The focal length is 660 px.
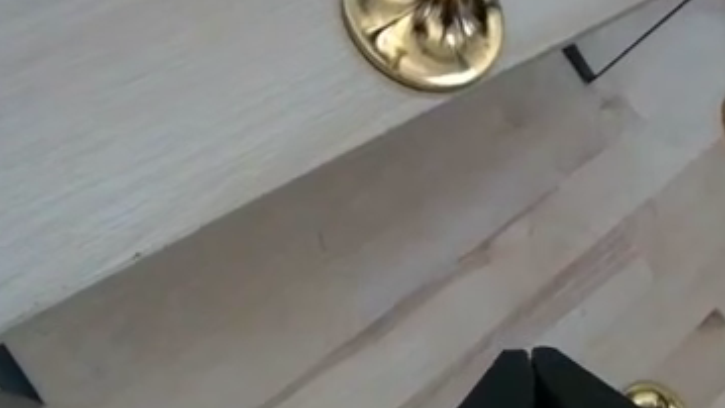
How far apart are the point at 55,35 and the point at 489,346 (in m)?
0.273

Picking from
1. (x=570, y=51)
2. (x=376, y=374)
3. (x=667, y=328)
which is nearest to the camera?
(x=376, y=374)

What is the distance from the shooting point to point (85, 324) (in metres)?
0.341

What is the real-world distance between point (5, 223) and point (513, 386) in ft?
0.567

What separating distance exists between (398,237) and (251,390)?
12.1cm

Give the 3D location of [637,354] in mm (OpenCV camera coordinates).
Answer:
(183, 100, 410)

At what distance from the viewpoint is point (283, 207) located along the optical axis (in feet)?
1.257

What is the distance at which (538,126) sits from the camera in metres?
0.444

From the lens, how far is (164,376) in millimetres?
341

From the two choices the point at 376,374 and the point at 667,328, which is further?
the point at 667,328

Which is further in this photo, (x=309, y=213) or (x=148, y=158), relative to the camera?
(x=309, y=213)

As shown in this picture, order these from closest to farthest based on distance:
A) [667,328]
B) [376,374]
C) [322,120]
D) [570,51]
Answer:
[322,120] < [376,374] < [667,328] < [570,51]

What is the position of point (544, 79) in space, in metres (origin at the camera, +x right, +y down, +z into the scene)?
(0.130, -0.088, 0.458)

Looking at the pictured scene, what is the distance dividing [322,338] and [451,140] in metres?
0.152

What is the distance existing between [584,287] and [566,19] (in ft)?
0.647

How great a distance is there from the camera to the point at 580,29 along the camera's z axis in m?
0.285

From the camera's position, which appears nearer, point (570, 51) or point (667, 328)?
point (667, 328)

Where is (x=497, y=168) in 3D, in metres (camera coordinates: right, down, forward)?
(0.090, -0.023, 0.426)

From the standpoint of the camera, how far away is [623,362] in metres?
0.405

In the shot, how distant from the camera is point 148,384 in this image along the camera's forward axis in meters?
0.338

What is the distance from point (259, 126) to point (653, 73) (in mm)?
371

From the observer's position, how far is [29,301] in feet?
0.655

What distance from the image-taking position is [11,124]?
21.6 centimetres
